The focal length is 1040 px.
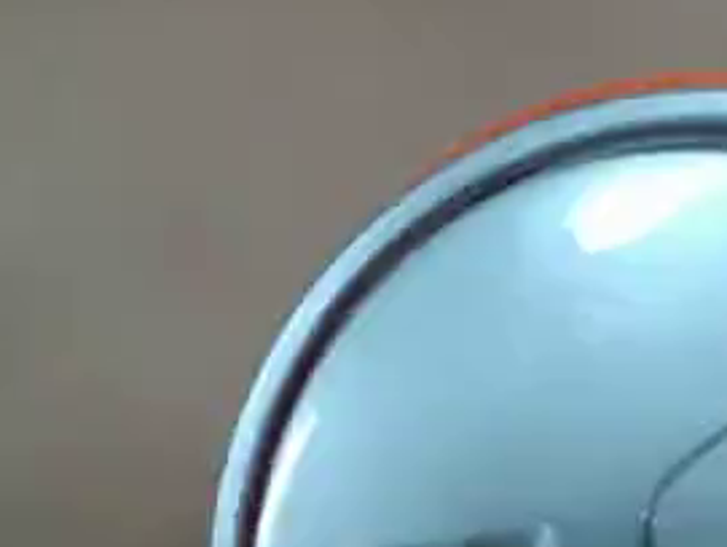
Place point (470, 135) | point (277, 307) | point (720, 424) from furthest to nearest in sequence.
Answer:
point (277, 307)
point (470, 135)
point (720, 424)

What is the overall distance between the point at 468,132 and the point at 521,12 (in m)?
0.047

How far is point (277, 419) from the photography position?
172 mm

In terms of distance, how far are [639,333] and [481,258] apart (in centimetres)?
2.7

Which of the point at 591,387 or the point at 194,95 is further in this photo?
the point at 194,95

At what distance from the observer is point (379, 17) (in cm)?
37.4

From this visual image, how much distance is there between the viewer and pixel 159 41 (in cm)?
39.7

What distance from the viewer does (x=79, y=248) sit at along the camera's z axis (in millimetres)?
411

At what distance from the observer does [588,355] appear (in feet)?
0.516

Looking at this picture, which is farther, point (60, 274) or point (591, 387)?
point (60, 274)

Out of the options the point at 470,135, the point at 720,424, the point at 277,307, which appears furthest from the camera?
the point at 277,307

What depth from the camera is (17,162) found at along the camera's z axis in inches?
16.36

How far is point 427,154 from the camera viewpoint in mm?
372

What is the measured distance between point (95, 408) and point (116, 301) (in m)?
0.041

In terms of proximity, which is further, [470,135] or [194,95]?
[194,95]

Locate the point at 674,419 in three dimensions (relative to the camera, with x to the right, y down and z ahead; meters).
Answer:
(0.047, 0.022, 0.154)

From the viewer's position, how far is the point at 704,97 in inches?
5.83

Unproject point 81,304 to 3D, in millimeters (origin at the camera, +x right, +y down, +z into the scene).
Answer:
(-103, 11, 412)

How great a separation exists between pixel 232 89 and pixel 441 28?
80mm

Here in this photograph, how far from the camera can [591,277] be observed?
0.514 ft

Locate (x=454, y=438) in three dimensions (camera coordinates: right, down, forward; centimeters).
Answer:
(1.4, 2.6, 16.3)

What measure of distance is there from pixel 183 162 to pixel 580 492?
26.9 centimetres

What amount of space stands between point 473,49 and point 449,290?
0.220 m
